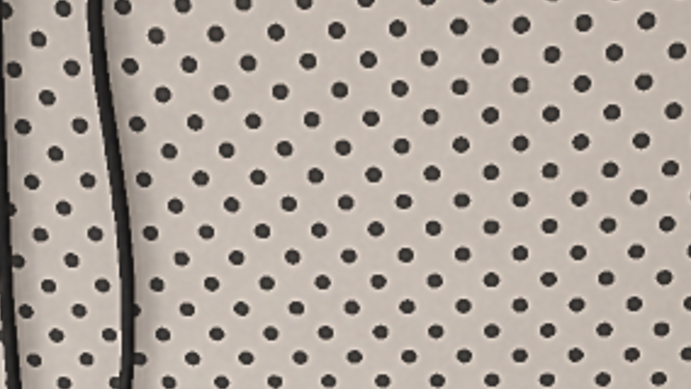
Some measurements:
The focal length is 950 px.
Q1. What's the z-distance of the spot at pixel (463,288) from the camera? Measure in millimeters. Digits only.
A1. 201

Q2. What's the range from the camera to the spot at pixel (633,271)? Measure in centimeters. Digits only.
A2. 19.7

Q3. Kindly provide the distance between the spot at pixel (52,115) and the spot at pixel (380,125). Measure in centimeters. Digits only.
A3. 6.7

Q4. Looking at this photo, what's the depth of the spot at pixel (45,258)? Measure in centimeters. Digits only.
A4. 20.8

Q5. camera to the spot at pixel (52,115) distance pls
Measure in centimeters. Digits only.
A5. 19.7

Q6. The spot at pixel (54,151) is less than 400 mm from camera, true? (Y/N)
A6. Y.

